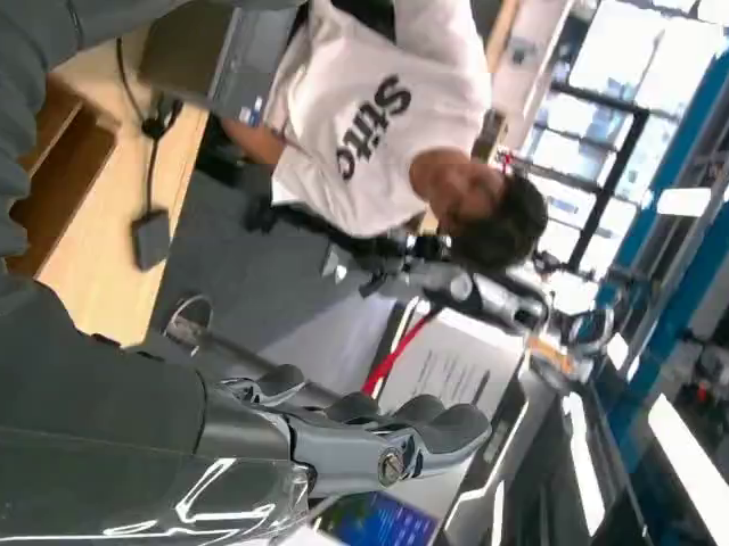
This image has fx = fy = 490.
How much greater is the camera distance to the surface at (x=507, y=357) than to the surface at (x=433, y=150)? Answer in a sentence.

The surface at (x=507, y=357) is 670.8 centimetres farther back.

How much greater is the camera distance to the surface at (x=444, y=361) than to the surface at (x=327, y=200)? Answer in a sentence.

The surface at (x=444, y=361) is 696.3 centimetres farther back.

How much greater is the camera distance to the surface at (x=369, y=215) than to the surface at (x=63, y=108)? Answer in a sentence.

The surface at (x=369, y=215) is 87.1 centimetres farther back.

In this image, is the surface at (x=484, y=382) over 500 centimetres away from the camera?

Yes

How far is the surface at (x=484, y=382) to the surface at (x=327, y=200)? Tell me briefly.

738.0 centimetres or so.

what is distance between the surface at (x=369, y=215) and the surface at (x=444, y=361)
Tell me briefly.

724.3 centimetres

